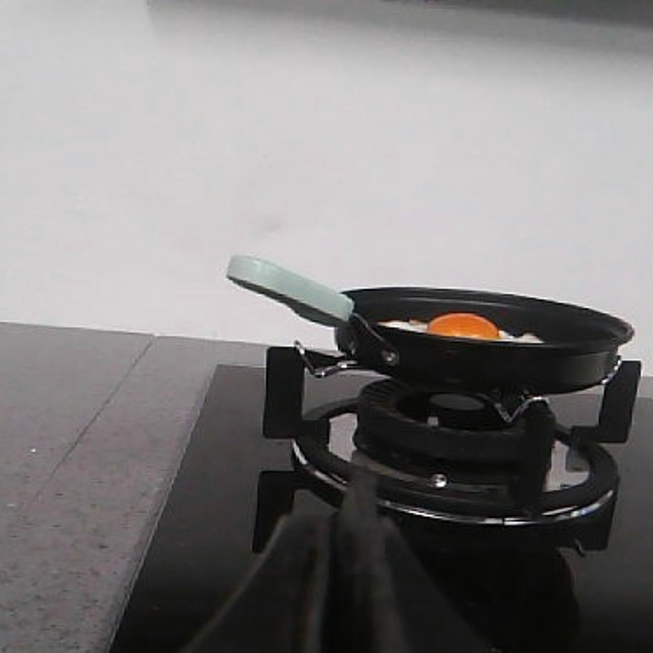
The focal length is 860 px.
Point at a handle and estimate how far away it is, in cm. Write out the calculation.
Position in the image: (314, 301)
Edges: (228, 264), (349, 316)
Apparent span = √((349 - 228)² + (316 - 264)²) = 132 px
True span ≈ 6.1 cm
Distance from the camera = focal length × true span / apparent span = 860 × 6.1 / 132 = 39.7 cm
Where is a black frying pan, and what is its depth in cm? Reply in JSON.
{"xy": [575, 358], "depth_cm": 40.1}
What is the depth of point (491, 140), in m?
0.70
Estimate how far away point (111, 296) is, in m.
0.72
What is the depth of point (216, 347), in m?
0.72
